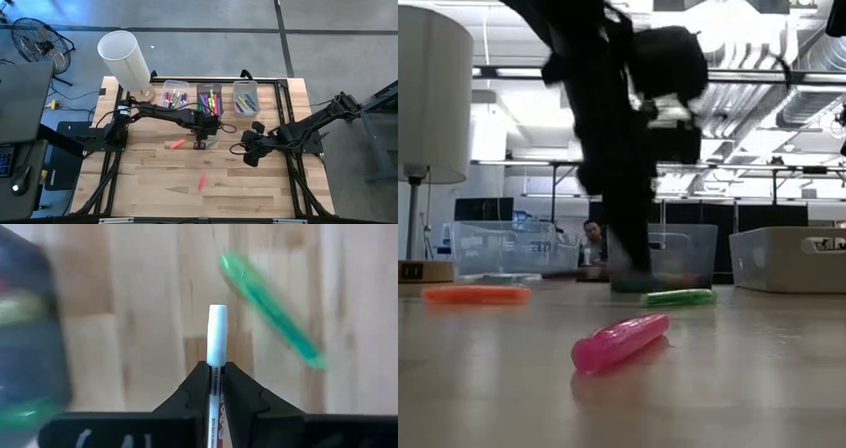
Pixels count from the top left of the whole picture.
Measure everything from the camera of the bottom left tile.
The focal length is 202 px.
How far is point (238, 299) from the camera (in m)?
0.122
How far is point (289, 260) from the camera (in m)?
0.118
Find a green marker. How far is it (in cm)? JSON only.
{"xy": [269, 317], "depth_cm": 12.1}
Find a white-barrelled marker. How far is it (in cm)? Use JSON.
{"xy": [217, 336], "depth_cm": 9.8}
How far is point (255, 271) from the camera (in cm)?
12.0
